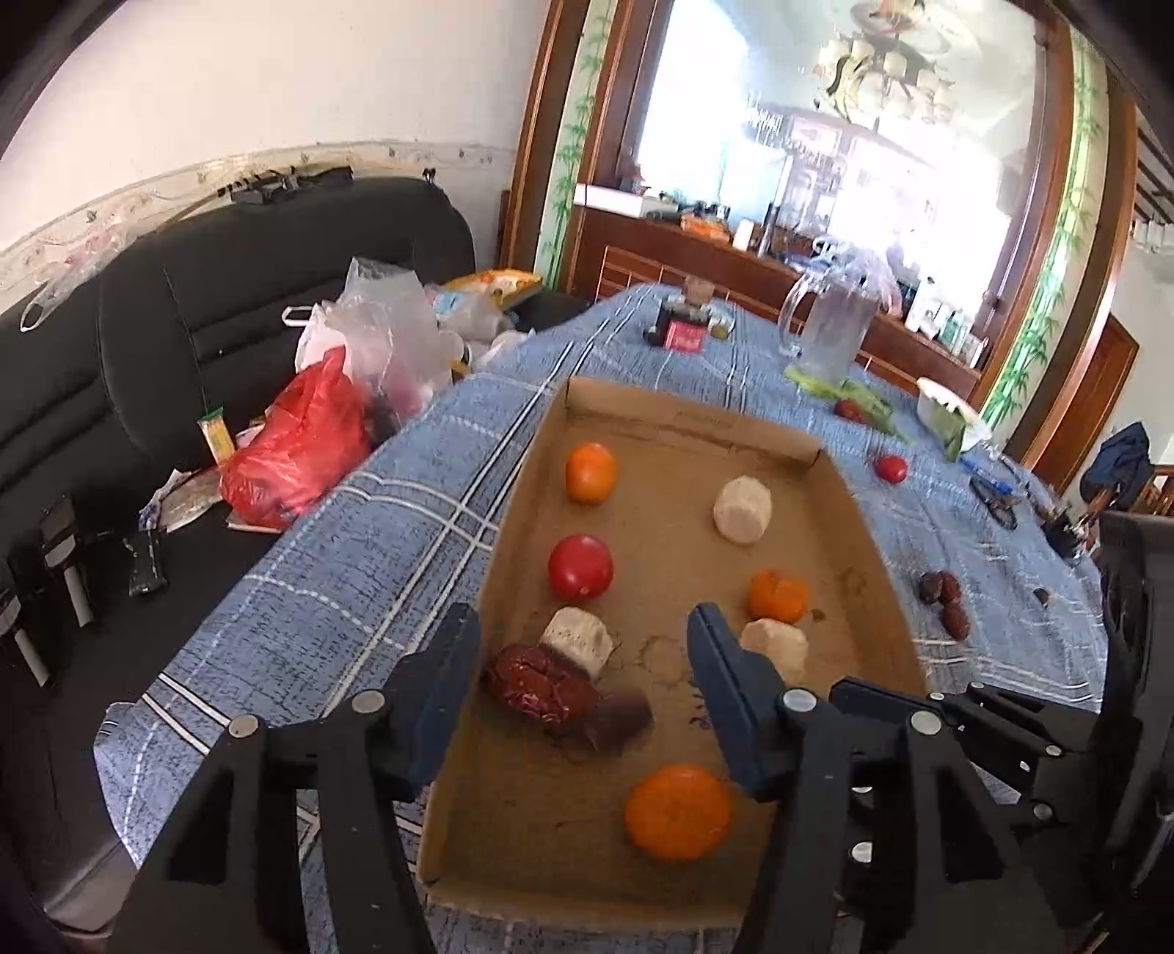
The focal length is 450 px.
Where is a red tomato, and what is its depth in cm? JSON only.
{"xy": [579, 567], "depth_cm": 19.3}
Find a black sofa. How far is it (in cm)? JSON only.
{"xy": [219, 309], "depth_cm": 60.9}
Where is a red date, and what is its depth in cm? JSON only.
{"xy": [535, 686], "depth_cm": 14.6}
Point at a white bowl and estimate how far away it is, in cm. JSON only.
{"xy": [930, 400], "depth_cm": 50.3}
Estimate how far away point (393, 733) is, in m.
0.068
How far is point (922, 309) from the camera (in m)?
0.796
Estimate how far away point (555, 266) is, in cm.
140.7
